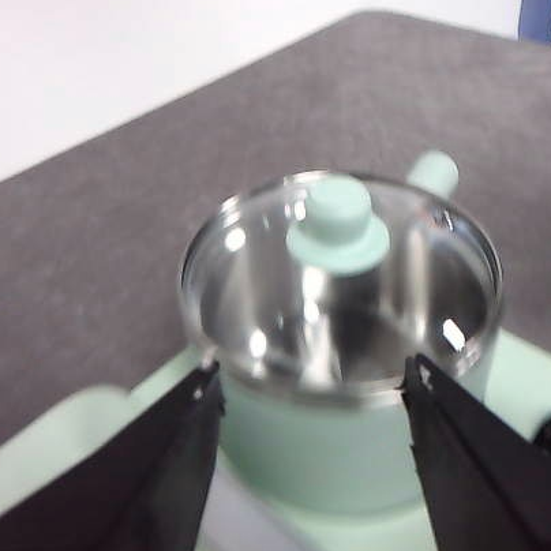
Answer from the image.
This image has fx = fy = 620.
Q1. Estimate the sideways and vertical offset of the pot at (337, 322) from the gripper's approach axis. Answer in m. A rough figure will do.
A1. Shift 0.01 metres to the right and 0.10 metres down.

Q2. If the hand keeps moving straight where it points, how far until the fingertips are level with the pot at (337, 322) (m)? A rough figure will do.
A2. The pot at (337, 322) is 0.20 metres ahead.

